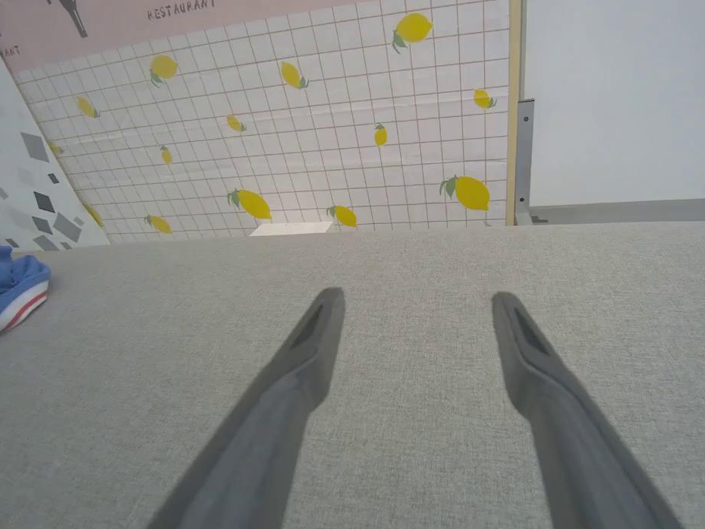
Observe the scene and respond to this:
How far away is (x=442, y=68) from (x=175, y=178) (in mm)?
776

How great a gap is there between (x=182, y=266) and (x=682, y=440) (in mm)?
467

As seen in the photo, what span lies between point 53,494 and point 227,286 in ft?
0.655

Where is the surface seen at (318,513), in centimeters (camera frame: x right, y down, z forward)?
(-1.6, 12.3, 18.6)

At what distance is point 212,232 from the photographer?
1170 millimetres

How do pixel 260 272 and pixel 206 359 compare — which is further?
pixel 260 272

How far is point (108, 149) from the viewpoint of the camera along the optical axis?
111.3 centimetres

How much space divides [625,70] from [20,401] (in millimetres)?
1154

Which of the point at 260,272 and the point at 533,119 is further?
the point at 533,119

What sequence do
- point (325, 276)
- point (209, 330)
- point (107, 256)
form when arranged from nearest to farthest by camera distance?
point (209, 330) → point (325, 276) → point (107, 256)

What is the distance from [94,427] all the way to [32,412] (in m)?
0.066

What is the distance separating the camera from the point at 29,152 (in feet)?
3.925

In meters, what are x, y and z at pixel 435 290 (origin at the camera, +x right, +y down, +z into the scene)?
(0.073, 0.022, 0.314)

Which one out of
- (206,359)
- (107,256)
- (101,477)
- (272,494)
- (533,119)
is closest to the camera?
(272,494)

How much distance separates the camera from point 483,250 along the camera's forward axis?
1.184ft

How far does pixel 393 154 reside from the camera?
0.880 meters

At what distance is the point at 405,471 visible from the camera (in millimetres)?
192

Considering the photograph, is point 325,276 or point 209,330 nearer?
point 209,330

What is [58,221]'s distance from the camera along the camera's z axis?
1344mm

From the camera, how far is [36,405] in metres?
0.298

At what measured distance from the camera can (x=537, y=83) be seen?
0.859m

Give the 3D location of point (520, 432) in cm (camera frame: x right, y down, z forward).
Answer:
(9.2, 9.2, 19.1)

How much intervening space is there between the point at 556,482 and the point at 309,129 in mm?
931
